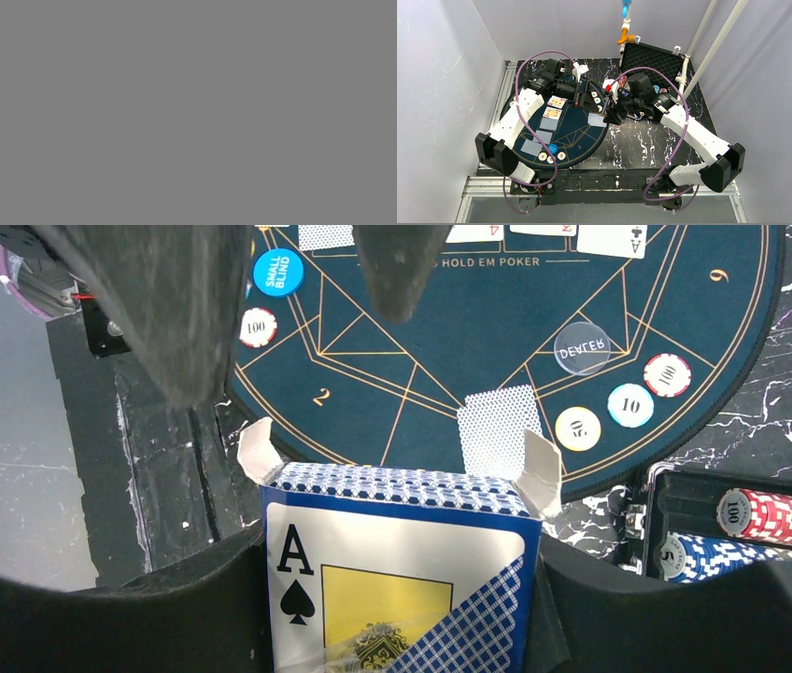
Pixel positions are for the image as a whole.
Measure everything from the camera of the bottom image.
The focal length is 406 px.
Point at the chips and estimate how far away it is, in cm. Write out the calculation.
Location: (630, 405)
Endpoints: (613, 390), (646, 421)
Size in the image = sqrt((646 - 613)^2 + (421 - 390)^2) = 45 px
True size ≈ 4.1 cm
Distance from the camera = focal length * true size / size in the image = 406 * 4.1 / 45 = 37.0 cm
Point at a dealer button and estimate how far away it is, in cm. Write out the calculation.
Location: (581, 350)
Endpoints: (563, 368), (601, 330)
Size in the image = sqrt((601 - 563)^2 + (368 - 330)^2) = 54 px
True size ≈ 5.2 cm
Distance from the camera = focal length * true size / size in the image = 406 * 5.2 / 54 = 39.1 cm
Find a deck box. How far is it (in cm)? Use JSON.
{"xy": [402, 534], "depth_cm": 8.7}
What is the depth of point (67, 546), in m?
0.386
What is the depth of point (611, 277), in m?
0.380
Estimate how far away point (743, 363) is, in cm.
36.5
